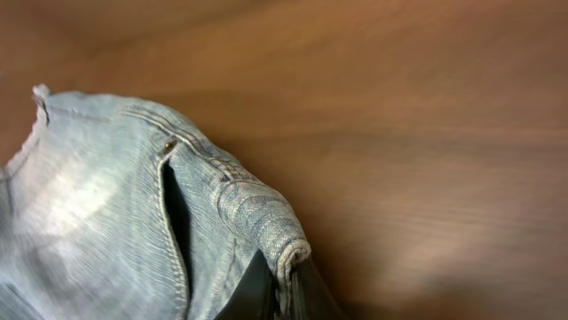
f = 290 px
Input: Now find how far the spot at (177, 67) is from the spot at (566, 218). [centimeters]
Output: around 34 cm
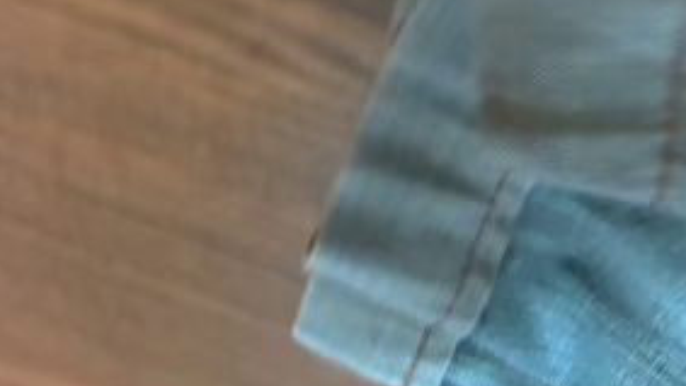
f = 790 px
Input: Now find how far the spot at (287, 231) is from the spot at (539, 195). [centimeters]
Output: around 7 cm
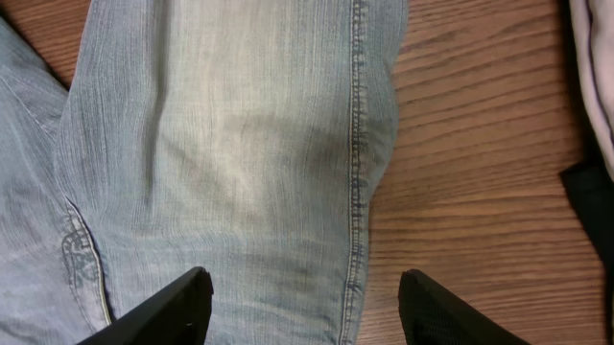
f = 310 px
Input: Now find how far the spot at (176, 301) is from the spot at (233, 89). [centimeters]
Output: around 19 cm
